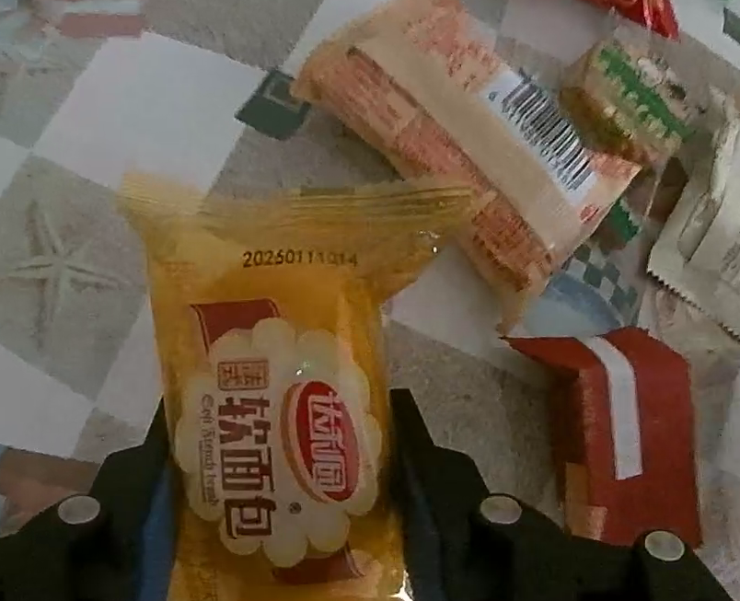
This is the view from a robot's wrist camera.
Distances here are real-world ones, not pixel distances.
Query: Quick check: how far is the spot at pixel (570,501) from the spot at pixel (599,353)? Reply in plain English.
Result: I'd say 4.2 centimeters.
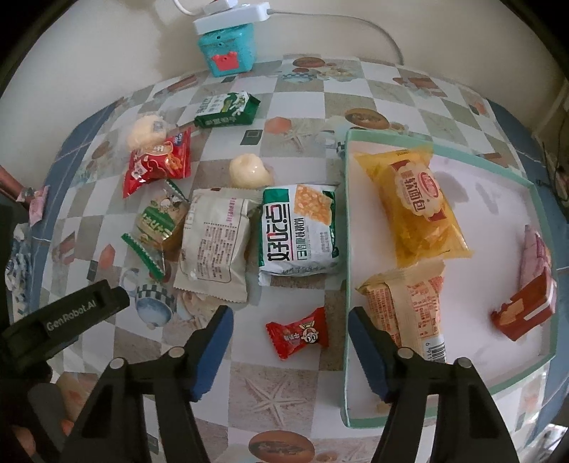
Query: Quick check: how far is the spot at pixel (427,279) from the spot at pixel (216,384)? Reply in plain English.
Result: I'd say 17.1 centimeters.
